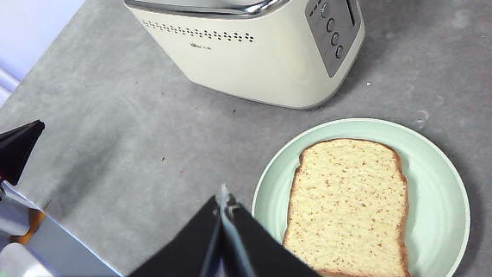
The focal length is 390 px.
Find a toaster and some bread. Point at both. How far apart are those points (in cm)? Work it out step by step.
Toaster: at (259, 23), depth ≈ 36.2 cm
Bread: at (347, 213), depth ≈ 37.9 cm
Difference in the image plane ≈ 20.0 cm
Depth difference = 37.9 - 36.2 = 1.7 cm
Straight-line distance = √(difference in the image plane² + depth difference²) = √(20.0² + 1.7²) = 20.1 cm
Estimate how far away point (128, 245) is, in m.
0.498
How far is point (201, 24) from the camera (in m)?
0.405
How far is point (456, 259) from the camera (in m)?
0.324
